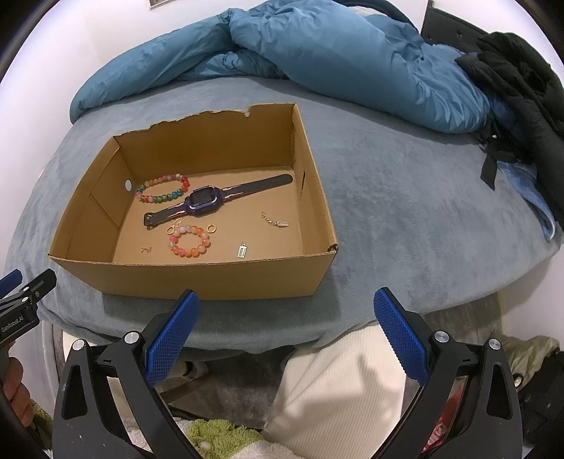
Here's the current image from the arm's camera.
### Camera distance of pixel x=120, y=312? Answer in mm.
209 millimeters.

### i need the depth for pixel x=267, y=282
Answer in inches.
6.8 inches.

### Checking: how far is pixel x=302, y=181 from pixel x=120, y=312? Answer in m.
0.292 meters.

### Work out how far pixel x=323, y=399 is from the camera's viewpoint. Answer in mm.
197 millimeters.

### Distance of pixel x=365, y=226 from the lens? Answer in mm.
283 millimeters.

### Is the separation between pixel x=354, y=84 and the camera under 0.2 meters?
Nope.

